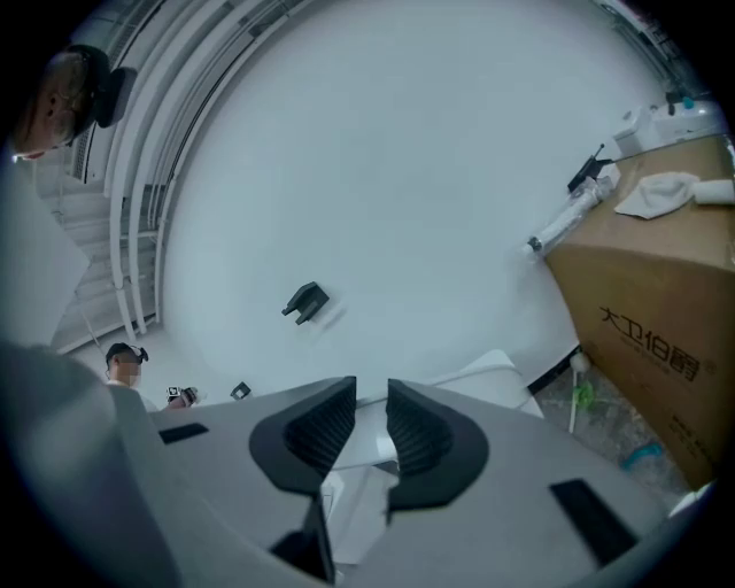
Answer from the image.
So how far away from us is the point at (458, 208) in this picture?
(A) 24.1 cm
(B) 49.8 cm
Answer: (B)
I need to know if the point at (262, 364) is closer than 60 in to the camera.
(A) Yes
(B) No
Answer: (A)
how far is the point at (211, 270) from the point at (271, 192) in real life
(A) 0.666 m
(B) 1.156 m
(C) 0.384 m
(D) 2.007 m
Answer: (A)
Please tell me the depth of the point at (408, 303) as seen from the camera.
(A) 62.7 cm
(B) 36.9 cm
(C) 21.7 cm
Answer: (A)
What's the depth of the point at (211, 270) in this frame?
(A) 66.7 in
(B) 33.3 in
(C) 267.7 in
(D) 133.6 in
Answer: (B)
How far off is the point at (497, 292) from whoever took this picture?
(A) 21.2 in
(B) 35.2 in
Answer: (A)
